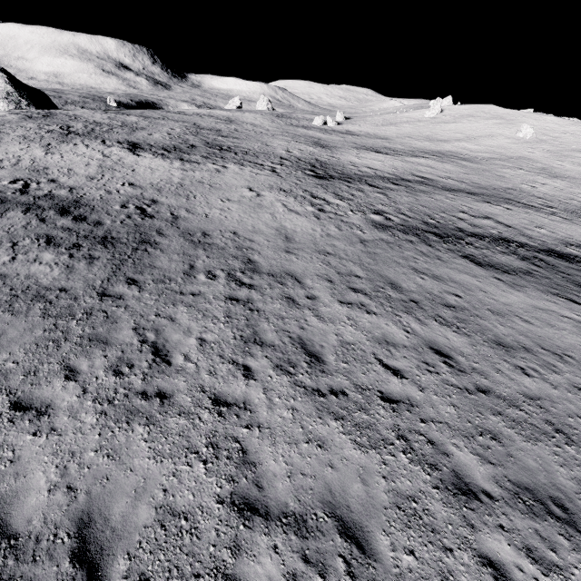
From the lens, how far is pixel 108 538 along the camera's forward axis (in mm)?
4523

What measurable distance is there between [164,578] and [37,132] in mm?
41694

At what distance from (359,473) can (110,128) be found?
48.0 metres

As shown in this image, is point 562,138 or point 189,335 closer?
point 189,335

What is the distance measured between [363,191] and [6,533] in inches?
1052

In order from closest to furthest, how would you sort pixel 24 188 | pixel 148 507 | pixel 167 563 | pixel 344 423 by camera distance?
pixel 167 563
pixel 148 507
pixel 344 423
pixel 24 188

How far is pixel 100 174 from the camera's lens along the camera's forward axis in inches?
814

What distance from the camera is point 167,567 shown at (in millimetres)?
4328

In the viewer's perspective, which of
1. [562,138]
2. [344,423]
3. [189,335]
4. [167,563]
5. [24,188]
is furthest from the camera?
[562,138]

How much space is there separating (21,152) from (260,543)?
104ft

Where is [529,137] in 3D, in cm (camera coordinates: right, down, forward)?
(4771, -3051, 5794)

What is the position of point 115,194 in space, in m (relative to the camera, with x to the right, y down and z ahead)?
(-10.57, -5.80, 17.58)

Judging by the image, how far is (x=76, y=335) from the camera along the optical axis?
26.0 ft

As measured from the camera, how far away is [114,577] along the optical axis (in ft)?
13.7

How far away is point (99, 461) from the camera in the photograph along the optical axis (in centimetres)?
541

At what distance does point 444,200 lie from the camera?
1027 inches

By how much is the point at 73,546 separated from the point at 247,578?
267 centimetres

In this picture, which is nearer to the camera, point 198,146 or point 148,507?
point 148,507

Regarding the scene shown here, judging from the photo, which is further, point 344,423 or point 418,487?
point 344,423

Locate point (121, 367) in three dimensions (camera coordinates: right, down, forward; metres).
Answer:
(-4.21, 1.91, 7.22)

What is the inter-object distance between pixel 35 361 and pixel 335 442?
24.2 feet

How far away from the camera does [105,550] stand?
4.41 meters

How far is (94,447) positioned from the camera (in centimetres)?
561
